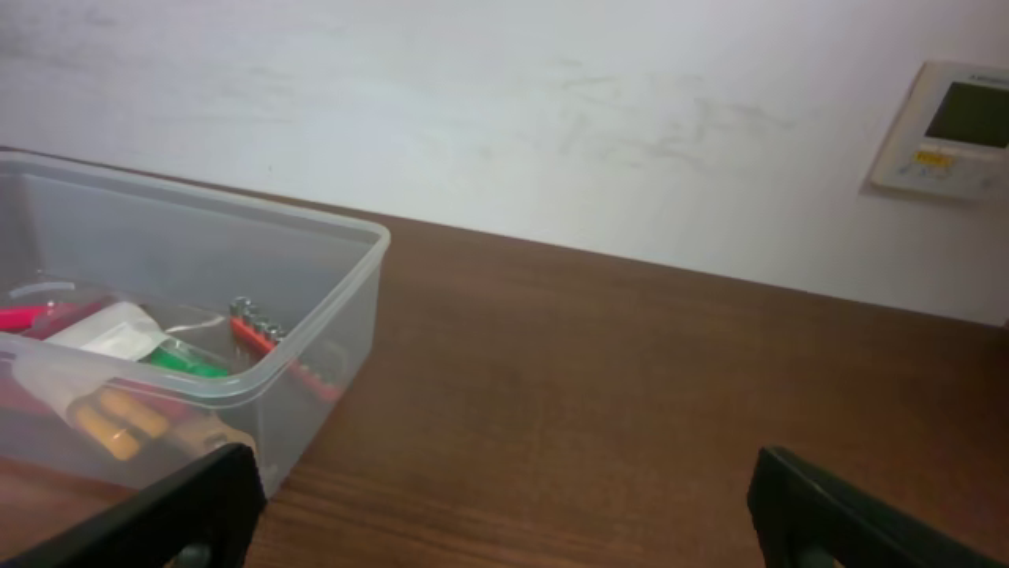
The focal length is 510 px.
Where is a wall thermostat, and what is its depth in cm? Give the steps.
Pixel: (943, 156)
Edges: (938, 193), (955, 63)
Size in pixels = sqrt((955 - 938)^2 + (193 - 63)^2) = 131 px
Physical size ≈ 12.9 cm
Depth = focal length * physical size / size in pixels = 510 * 12.9 / 131 = 50.2 cm
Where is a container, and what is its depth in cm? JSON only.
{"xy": [177, 246], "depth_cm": 39.5}
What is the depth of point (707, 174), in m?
0.572
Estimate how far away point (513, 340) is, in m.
0.444
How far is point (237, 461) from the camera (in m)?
0.088
